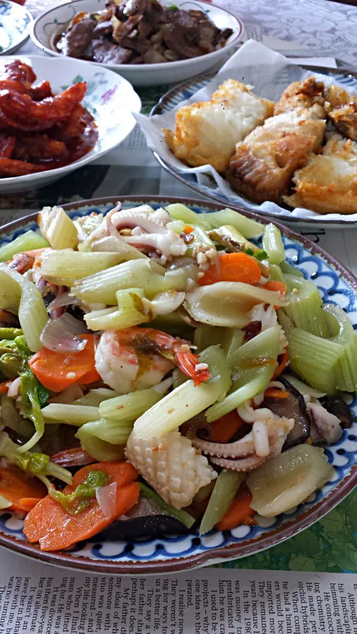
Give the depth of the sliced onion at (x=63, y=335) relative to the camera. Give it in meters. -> 0.378 m
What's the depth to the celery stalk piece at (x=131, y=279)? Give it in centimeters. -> 37.4 cm
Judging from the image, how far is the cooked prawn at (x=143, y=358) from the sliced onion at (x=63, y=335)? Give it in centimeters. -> 4.5 cm
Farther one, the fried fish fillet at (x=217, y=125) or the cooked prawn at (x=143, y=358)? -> The fried fish fillet
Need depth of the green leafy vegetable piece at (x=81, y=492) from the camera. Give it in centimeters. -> 34.1 cm
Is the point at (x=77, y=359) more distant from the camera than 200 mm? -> Yes
